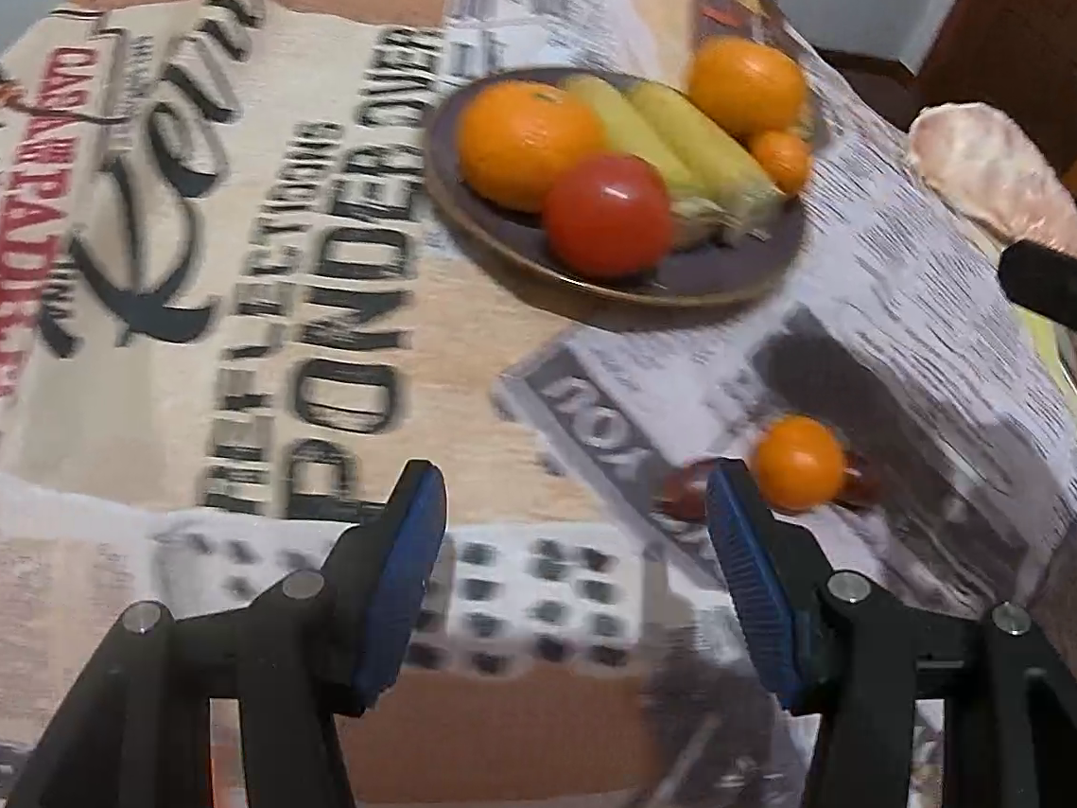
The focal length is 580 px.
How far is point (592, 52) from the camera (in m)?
0.36
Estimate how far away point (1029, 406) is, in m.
0.25
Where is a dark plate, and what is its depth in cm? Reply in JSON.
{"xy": [711, 275], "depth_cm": 24.6}
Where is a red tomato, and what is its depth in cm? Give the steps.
Location: (606, 216)
Opposite edges: (546, 229), (669, 205)
Span in the image = √((669 − 546)² + (229 − 205)²) = 125 px
Physical span ≈ 4.6 cm
Depth = focal length × physical span / span in the image = 580 × 4.6 / 125 = 21.3 cm
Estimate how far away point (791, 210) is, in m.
0.28
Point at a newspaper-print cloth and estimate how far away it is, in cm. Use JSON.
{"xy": [154, 309], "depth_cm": 18.6}
